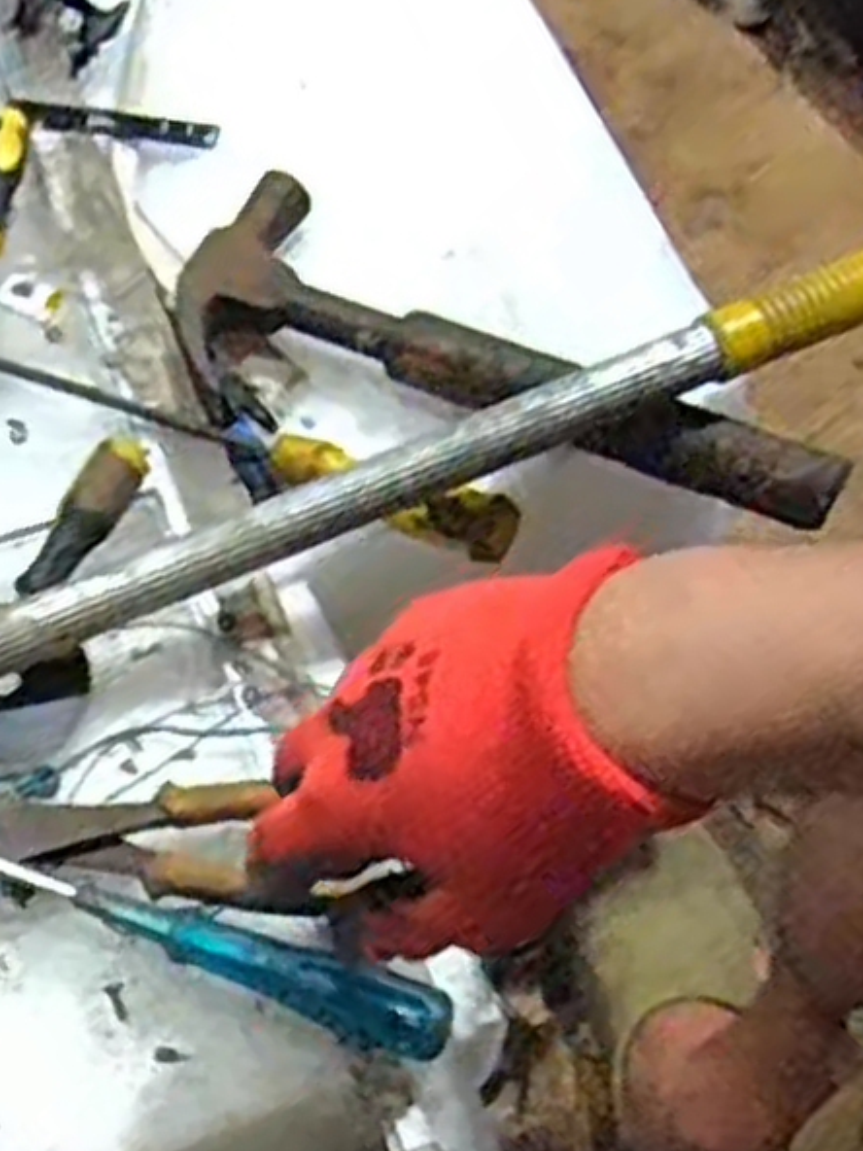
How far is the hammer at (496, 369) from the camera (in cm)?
61.0
